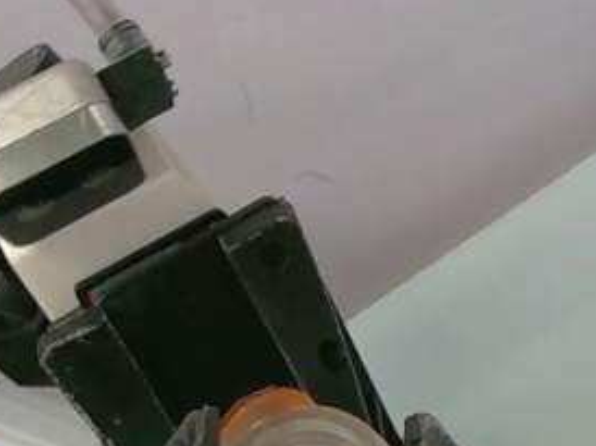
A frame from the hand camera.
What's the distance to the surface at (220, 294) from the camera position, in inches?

9.7 in from the camera.

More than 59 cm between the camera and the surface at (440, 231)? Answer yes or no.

Yes

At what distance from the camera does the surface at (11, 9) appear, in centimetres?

The depth is 68.5 cm.

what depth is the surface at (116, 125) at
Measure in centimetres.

Roughly 21.8 cm from the viewpoint.

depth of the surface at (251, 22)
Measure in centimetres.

Around 73.3 cm.

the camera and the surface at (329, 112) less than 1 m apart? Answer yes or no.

Yes

